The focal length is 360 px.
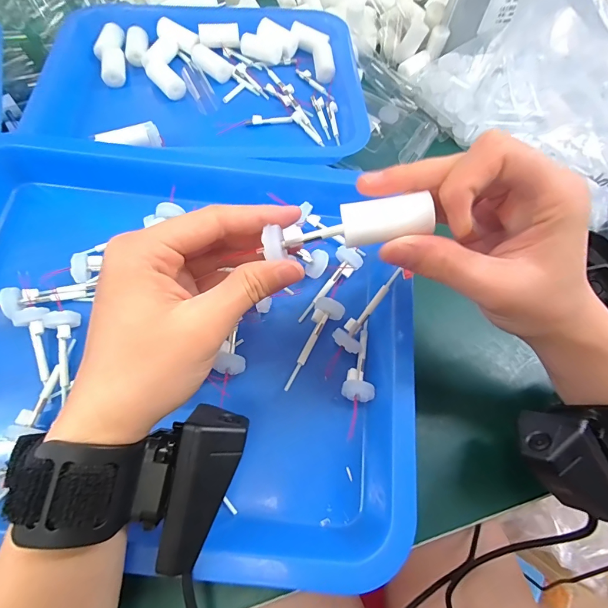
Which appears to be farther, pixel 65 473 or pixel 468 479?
pixel 468 479

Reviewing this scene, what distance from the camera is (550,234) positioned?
0.154 metres

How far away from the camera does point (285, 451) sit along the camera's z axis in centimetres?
23.2

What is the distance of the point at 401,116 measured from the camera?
1.219ft

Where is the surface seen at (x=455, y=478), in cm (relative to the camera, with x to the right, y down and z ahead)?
(9.9, 11.4, 23.3)

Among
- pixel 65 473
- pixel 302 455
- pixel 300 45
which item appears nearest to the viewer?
pixel 65 473

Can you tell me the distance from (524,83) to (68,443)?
16.89 inches

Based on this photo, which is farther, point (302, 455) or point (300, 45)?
point (300, 45)

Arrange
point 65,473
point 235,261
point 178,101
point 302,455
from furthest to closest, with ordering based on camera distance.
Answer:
point 178,101, point 302,455, point 235,261, point 65,473

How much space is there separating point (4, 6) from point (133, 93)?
9.95 inches

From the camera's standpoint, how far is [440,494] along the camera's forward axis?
227mm

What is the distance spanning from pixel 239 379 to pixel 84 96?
304 mm

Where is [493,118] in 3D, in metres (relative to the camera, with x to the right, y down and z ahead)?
(0.186, -0.182, 0.351)

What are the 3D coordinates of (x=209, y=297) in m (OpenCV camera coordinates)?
(-0.042, -0.003, 0.158)

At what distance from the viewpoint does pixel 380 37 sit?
16.62 inches

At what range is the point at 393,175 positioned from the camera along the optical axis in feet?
0.517

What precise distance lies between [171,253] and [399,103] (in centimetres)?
33.8

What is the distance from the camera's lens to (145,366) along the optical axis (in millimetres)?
141

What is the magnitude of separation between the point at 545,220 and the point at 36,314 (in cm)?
29.6

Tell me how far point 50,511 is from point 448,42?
0.528 meters

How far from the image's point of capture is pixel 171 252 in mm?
152

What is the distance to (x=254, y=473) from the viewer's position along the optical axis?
224mm

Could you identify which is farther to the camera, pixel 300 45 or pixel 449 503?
pixel 300 45
